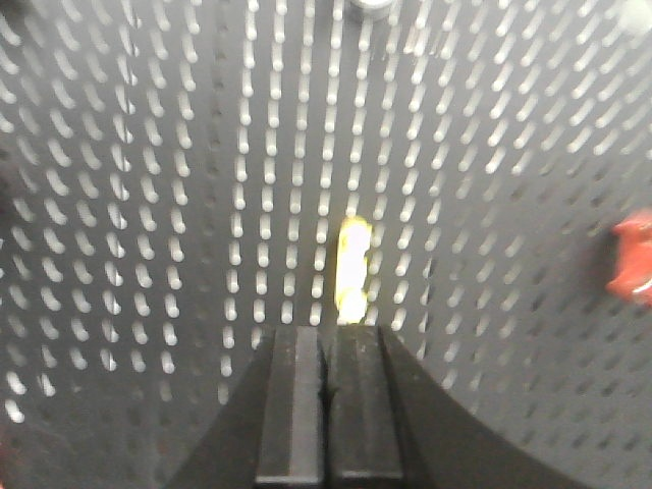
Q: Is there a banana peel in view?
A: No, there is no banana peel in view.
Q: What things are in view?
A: In view are a dark surface covered with rows of light spots, a small yellow object, a blurry red object at the right, and dark gripper fingers.
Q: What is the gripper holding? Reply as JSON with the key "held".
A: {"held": null}
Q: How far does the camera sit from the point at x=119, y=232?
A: 0.275m
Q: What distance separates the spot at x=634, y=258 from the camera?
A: 0.278m
